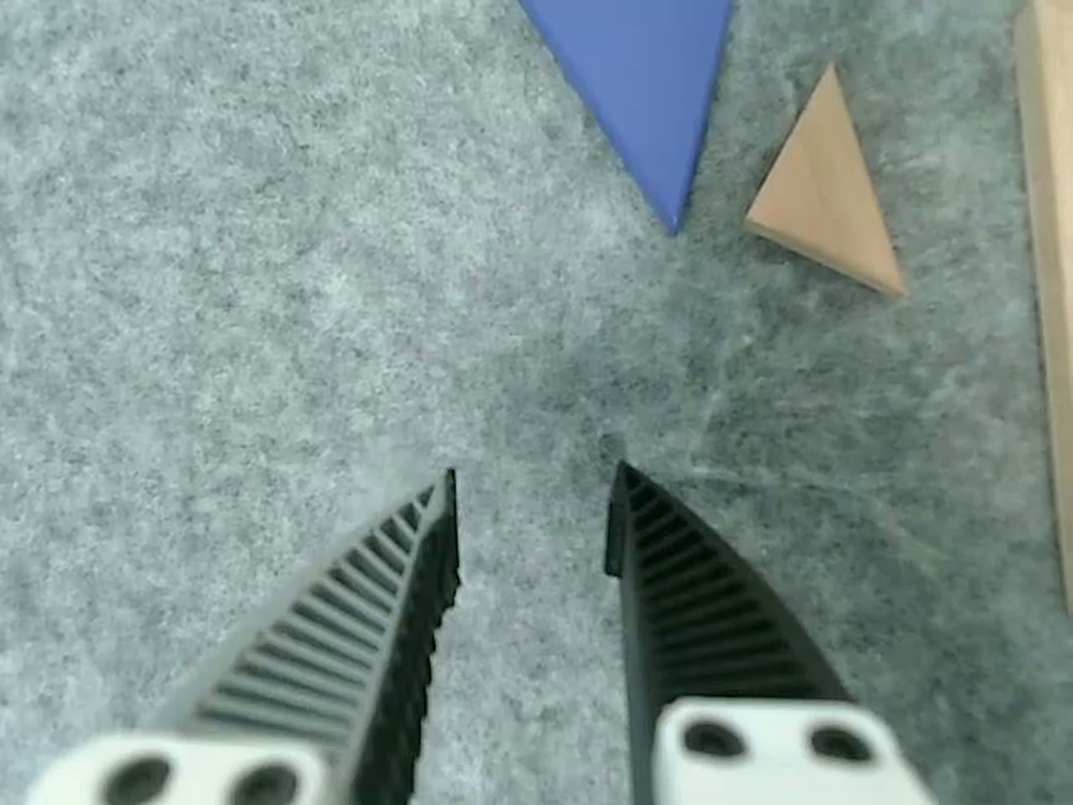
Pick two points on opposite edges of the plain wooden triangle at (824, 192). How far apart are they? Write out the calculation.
Real span ≈ 2.3 cm
Endpoints: (747, 218), (868, 179)
Span in pixels = √((868 - 747)² + (218 - 179)²) = 127 px
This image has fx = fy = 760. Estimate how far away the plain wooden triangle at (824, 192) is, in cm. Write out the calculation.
Distance = focal length · real span / span in pixels = 760 · 2.3 / 127 = 13.8 cm
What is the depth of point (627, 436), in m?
0.153
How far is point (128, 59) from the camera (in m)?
0.167
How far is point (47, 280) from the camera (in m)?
0.167
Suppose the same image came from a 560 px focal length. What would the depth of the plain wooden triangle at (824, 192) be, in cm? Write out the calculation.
Distance = focal length · real span / span in pixels = 560 · 2.3 / 127 = 10.1 cm
